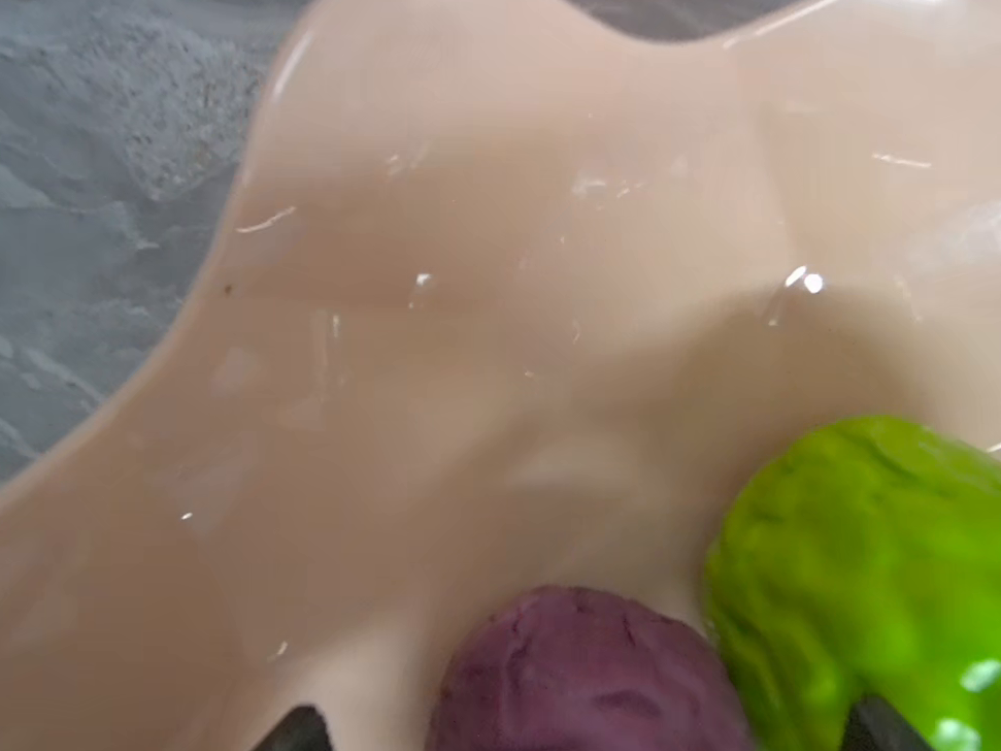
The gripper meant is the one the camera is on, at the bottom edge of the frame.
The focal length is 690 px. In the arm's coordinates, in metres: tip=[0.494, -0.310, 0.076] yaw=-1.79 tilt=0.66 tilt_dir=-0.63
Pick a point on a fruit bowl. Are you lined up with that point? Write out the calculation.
Fruit bowl: at (519, 416)
Where the gripper would land if it went straight down: (577, 744)
Error right in the picture ≈ -0.001 m
Error up in the picture ≈ 0.043 m
Picture right, in the arm's axes = (cos(yaw), sin(yaw)) = (cos(-1.79), sin(-1.79)) = (-0.217, -0.976)
Picture up, in the arm's axes = (-sin(yaw), cos(yaw)) = (0.976, -0.217)
Move = error right * picture right + error up * picture up = -0.001 * (-0.217, -0.976) + 0.043 * (0.976, -0.217) = (0.042, -0.008) m
Target = tip + move = (0.494, -0.310) + (0.042, -0.008) = (0.536, -0.318) m
Length of the move = sqrt(0.042^2 + (-0.008)^2) = 0.043 m
Lined up (within 0.02 m)? 0.043 >= 0.02, so no
